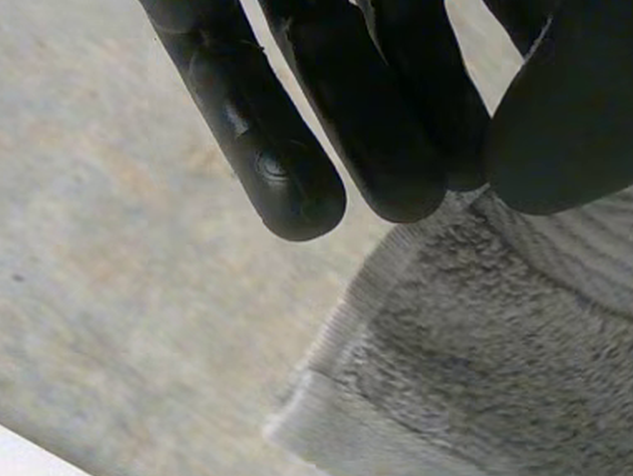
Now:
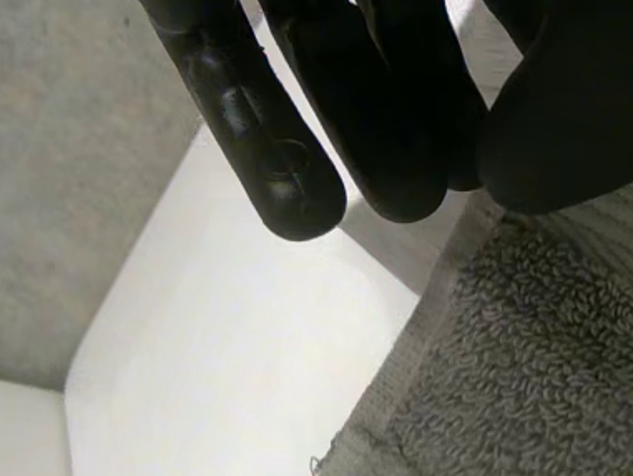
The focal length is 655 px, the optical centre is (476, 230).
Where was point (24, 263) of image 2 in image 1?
out of view
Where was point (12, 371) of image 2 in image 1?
out of view
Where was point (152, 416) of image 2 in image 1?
out of view
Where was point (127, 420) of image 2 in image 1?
out of view
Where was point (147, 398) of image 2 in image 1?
out of view
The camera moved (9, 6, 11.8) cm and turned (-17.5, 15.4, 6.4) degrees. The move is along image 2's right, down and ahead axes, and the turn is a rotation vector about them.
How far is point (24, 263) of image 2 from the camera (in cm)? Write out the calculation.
Match in image 1: out of view, so can't triangulate
Depth by eye ≈ 60.4 cm
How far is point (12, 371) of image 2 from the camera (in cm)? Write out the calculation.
Match in image 1: out of view, so can't triangulate
Depth by eye ≈ 62.5 cm
